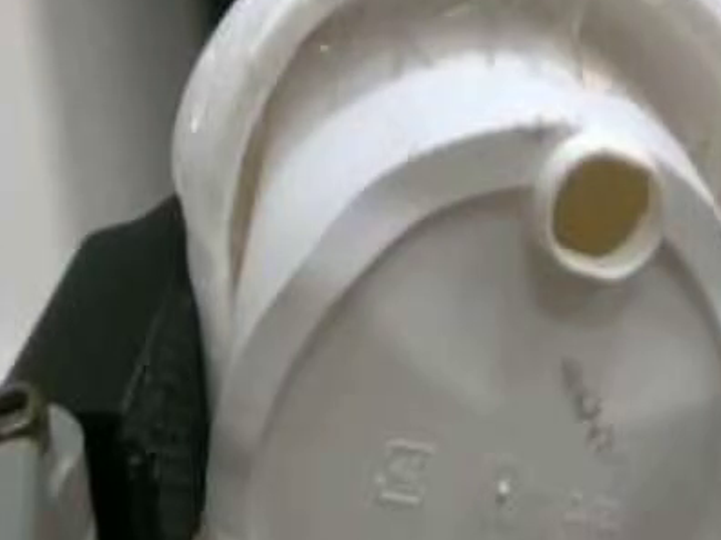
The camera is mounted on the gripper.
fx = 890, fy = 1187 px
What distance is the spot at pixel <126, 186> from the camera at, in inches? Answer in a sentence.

The spot at pixel <126, 186> is at a depth of 28.9 inches.

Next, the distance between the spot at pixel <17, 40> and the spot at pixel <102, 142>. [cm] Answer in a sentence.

The direct distance between the spot at pixel <17, 40> and the spot at pixel <102, 142> works out to 10.0 centimetres.

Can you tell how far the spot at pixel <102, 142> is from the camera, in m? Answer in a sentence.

The spot at pixel <102, 142> appears at a camera distance of 0.702 metres.

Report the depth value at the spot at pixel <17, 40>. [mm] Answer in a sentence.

From the viewpoint of this photo, the spot at pixel <17, 40> is 622 millimetres away.

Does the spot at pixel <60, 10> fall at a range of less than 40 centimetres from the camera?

no

